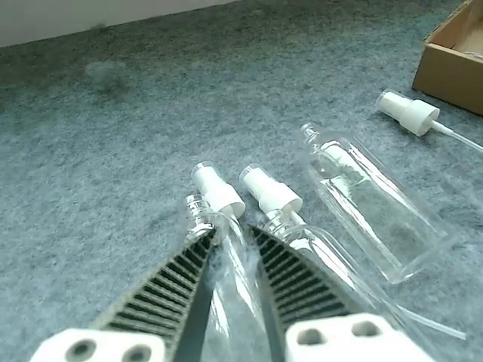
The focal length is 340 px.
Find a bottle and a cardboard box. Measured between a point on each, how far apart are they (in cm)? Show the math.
Bottle: pixel (398, 231), depth: about 21.0 cm
Cardboard box: pixel (450, 71), depth: about 25.8 cm
Offset in the image plane: about 13.0 cm
Depth offset = 25.8 - 21.0 = 4.8 cm
Distance = sqrt(offset in the image plane^2 + depth offset^2) = sqrt(13.0^2 + 4.8^2) = 13.9 cm
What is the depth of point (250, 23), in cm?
38.1
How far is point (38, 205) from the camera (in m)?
0.244
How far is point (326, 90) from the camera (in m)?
0.300
